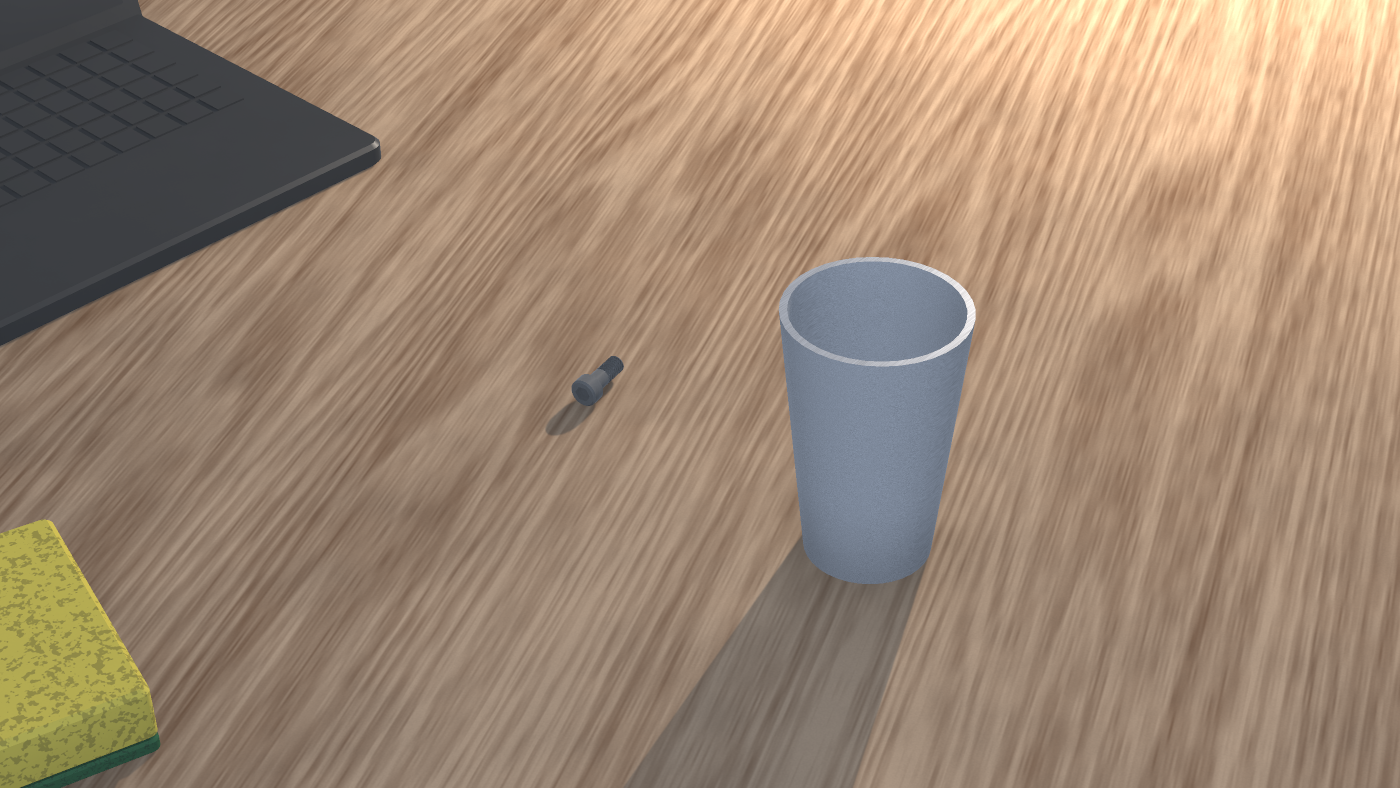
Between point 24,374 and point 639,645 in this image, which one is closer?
point 639,645

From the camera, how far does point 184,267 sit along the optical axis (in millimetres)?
1061

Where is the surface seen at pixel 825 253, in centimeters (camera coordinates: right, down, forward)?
(5.8, -6.5, 106.6)

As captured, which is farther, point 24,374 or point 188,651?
point 24,374

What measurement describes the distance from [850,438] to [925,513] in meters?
0.054

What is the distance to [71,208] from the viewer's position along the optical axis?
3.548ft

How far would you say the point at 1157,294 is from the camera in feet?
3.399

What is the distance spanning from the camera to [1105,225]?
1084mm

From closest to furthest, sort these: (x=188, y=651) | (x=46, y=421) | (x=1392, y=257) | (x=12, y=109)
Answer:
(x=188, y=651) < (x=46, y=421) < (x=1392, y=257) < (x=12, y=109)

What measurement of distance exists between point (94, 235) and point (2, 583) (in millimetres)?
267

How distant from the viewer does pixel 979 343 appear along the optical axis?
1.006 m

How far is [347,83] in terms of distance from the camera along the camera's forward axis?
3.950ft

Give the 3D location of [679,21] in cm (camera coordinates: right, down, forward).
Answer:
(-1.1, -20.3, 125.8)

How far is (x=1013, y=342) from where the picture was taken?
3.302 ft

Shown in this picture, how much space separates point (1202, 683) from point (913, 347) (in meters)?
0.163

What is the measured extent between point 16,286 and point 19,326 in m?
0.025

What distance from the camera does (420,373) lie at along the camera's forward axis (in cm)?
99.1
